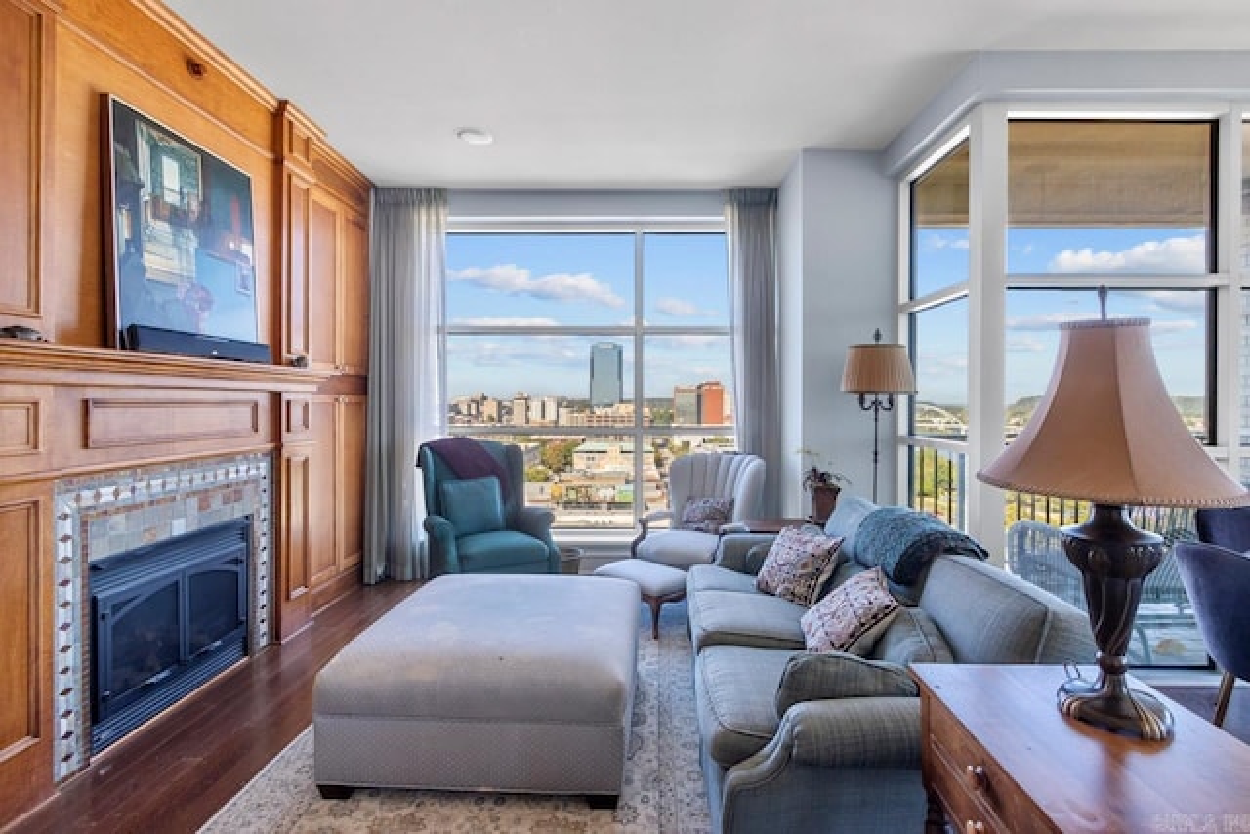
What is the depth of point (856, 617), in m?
1.995
